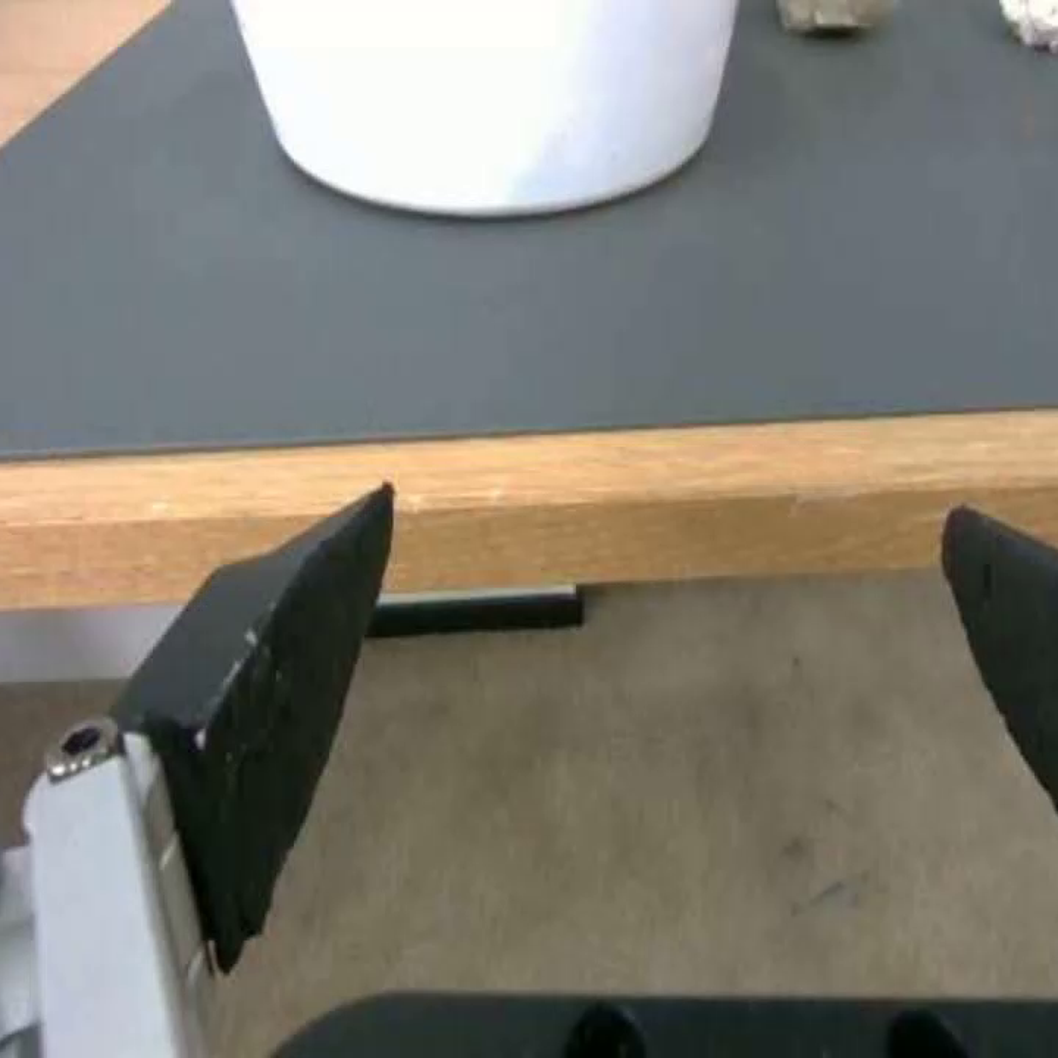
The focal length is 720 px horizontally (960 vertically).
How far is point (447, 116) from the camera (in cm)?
22.5
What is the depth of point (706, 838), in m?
0.905
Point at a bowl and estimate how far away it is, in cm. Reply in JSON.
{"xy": [495, 102], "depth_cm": 22.3}
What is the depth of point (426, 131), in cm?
22.8
